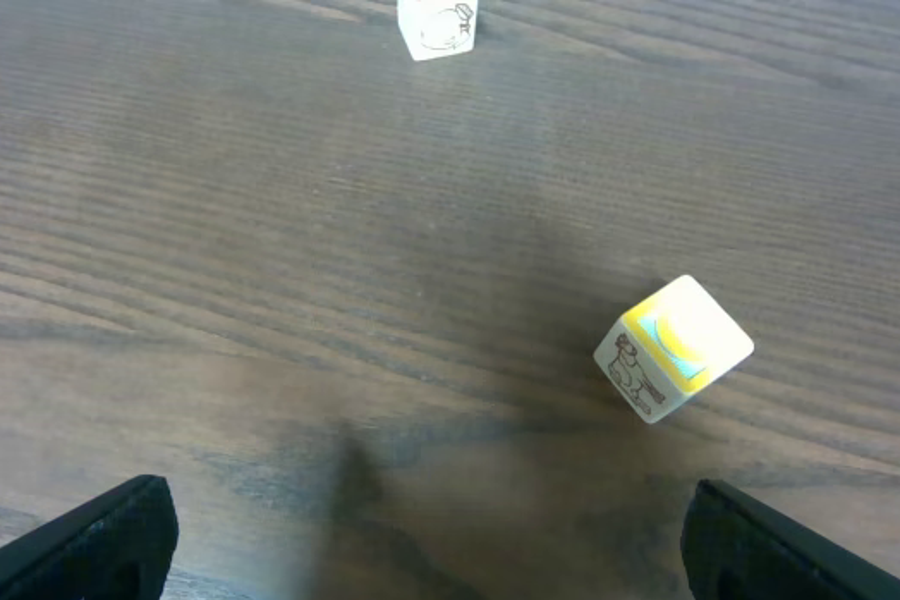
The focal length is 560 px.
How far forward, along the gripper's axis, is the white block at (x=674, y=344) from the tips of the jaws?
7.1cm
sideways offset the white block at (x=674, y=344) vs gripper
Right by 7.4cm
